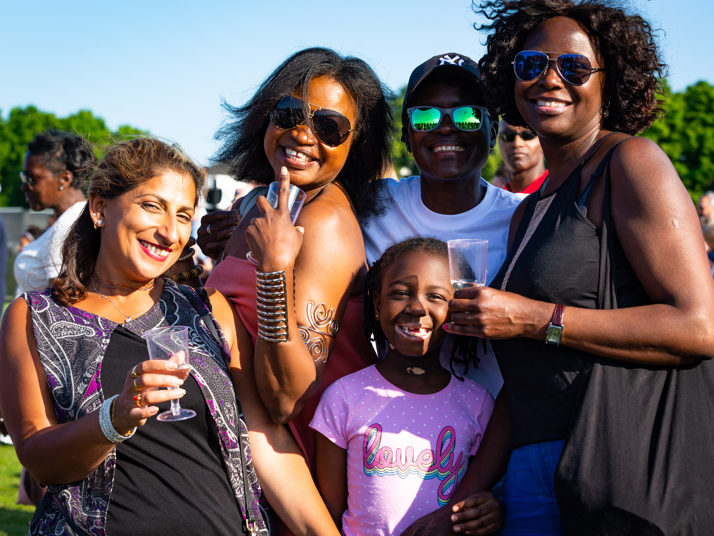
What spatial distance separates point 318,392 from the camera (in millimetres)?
2794

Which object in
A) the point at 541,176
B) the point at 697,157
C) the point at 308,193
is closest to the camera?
the point at 308,193

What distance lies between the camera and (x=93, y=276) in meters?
2.70

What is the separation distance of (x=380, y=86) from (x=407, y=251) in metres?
0.98

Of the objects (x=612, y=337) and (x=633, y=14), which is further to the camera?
(x=633, y=14)

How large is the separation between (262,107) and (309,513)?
1.83 meters

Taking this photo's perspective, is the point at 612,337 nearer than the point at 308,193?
Yes

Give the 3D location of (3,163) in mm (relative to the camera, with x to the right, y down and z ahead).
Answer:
(-37558, -11064, 70936)

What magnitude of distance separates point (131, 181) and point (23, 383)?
85cm

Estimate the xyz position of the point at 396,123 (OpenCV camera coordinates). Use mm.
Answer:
(218, -799, 3624)

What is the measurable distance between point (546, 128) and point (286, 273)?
46.1 inches

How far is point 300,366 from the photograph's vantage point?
2.49m

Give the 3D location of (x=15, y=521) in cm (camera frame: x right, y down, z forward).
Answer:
(-332, 247, 648)

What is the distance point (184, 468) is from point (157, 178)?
3.71 feet

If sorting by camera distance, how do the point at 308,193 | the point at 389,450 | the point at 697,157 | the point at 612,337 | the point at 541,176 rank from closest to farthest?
1. the point at 612,337
2. the point at 389,450
3. the point at 308,193
4. the point at 541,176
5. the point at 697,157

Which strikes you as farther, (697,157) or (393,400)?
(697,157)

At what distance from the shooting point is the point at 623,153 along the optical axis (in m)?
2.24

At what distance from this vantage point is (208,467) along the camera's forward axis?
2.45 metres

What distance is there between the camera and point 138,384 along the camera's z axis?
208 centimetres

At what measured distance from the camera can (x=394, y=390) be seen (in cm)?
274

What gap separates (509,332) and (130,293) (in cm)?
150

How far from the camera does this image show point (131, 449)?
2361mm

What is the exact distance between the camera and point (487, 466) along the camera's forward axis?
256cm
